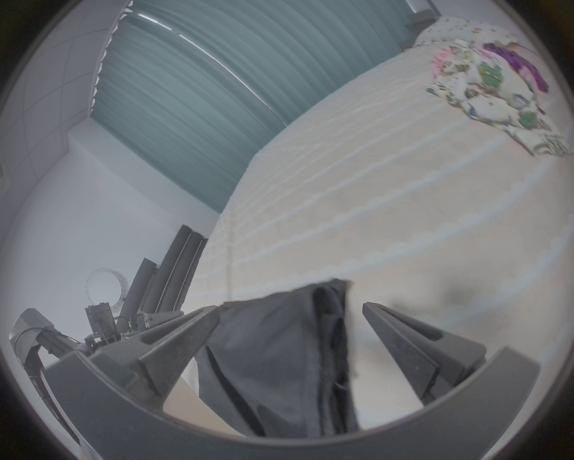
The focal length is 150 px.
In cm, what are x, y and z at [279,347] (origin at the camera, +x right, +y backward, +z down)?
(-0.8, -15.1, 13.2)

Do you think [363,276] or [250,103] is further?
[250,103]

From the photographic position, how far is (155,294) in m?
1.311

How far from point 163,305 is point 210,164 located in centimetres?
173.7

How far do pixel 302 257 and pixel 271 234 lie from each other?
0.395ft

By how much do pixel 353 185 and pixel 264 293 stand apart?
233 mm

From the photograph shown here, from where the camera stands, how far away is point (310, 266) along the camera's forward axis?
216 mm

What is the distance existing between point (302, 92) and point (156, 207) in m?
2.125

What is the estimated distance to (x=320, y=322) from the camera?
144 mm

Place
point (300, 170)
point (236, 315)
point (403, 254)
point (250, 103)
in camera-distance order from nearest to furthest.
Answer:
point (403, 254) → point (236, 315) → point (300, 170) → point (250, 103)

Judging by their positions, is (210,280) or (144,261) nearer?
(210,280)

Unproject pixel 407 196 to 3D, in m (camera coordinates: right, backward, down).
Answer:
(0.151, -0.161, -0.042)

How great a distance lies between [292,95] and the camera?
110.9 centimetres

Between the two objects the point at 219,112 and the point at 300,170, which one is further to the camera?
the point at 219,112

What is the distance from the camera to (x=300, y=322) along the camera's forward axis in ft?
0.514

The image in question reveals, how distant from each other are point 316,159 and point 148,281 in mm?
2006

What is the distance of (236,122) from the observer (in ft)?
4.376

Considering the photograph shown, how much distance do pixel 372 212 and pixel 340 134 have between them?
0.305m

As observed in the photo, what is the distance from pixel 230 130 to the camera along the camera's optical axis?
1.401m

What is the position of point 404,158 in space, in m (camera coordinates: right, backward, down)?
(0.181, -0.190, -0.110)

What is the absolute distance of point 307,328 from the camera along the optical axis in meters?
0.146

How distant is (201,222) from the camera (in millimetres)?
2072

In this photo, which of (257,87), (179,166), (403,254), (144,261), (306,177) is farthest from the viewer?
(179,166)
